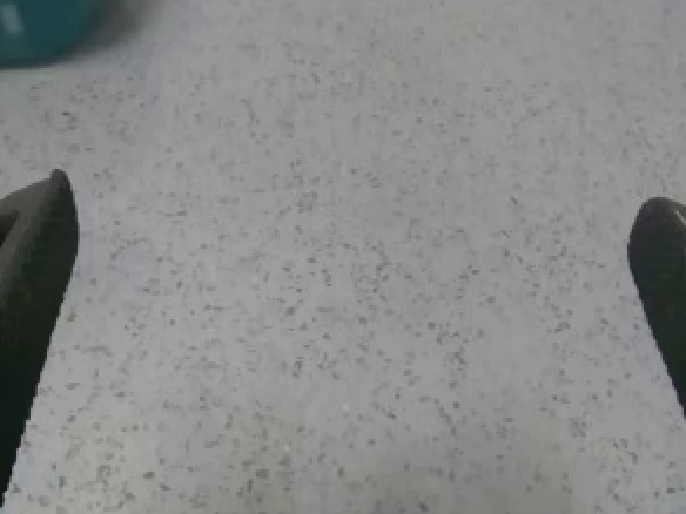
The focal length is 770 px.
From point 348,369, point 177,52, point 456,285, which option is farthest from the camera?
point 177,52

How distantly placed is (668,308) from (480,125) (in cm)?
31.1

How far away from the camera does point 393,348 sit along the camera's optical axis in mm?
315

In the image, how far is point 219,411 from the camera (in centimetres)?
28.9

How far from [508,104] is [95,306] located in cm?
25.1

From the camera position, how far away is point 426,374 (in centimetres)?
30.8

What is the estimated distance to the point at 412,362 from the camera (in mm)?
312

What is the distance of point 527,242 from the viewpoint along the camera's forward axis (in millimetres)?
360

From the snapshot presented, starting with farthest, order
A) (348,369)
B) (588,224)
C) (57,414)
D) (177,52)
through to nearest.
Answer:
(177,52) > (588,224) > (348,369) > (57,414)

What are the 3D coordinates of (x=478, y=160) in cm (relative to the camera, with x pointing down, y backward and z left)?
(-4.9, -39.6, -6.8)

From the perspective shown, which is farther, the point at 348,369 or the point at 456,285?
the point at 456,285

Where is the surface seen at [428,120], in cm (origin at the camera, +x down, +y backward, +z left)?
(-7.4, -41.6, -4.6)

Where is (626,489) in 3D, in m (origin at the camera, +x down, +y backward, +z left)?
(0.084, -0.282, -0.101)

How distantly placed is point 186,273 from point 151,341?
38mm

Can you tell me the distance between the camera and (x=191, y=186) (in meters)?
0.369

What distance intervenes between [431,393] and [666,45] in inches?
12.08

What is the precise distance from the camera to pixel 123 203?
0.358m

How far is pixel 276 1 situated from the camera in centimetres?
49.0

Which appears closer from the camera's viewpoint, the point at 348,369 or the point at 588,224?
the point at 348,369

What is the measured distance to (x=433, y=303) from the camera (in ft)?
1.090

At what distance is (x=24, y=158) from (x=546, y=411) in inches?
10.73

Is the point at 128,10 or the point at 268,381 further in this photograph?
the point at 128,10

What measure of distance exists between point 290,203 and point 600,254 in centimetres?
14.6
